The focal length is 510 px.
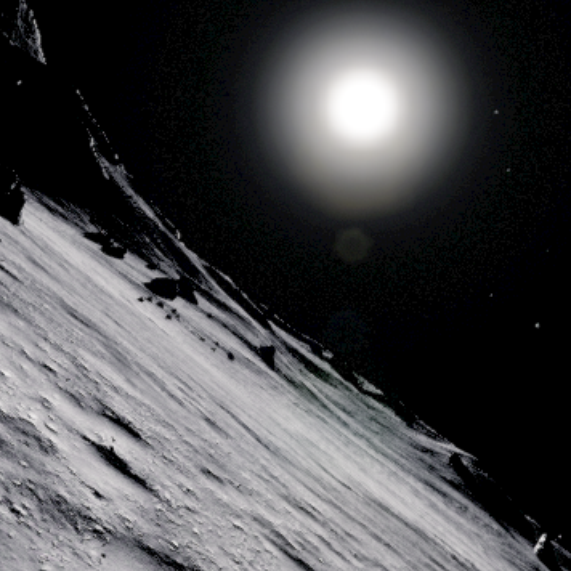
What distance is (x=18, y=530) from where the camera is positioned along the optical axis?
2.50m

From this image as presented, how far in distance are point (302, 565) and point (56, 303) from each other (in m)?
5.66

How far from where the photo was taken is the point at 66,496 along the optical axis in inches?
122

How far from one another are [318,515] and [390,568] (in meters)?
1.75

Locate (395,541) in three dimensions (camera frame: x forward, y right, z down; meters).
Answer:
(12.15, 2.70, 6.18)

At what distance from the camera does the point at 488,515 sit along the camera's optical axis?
222ft

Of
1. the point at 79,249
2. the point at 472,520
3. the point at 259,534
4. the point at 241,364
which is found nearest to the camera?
the point at 259,534

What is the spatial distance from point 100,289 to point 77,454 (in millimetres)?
12709

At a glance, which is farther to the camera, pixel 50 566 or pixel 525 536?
pixel 525 536

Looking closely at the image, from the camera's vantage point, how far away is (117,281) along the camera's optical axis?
77.4 feet

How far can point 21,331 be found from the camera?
18.5 feet

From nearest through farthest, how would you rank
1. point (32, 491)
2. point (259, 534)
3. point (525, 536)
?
1. point (32, 491)
2. point (259, 534)
3. point (525, 536)

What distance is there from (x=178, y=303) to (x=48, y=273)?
26.4 m

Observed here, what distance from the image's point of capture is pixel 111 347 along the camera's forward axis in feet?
28.5

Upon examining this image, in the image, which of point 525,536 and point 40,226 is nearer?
point 40,226

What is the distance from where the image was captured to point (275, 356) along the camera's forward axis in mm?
57030

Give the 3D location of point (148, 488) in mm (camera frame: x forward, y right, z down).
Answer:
(4159, -1031, 1580)

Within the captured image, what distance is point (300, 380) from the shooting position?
5595 cm

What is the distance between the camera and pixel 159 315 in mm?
22537

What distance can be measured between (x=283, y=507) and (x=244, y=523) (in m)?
2.10

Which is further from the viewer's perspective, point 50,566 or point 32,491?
point 32,491

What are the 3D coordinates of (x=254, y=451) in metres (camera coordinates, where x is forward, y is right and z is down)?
(9.53, -0.51, 3.04)

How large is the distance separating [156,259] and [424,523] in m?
42.6
